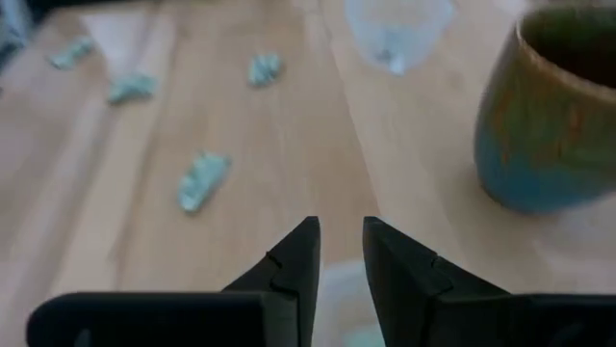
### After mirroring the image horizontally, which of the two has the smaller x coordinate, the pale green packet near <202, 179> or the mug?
The mug

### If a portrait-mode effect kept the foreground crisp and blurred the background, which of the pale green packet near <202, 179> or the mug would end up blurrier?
The pale green packet

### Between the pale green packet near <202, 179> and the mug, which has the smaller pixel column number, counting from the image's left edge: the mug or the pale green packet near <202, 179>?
The pale green packet

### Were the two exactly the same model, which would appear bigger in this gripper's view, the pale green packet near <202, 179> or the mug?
The mug

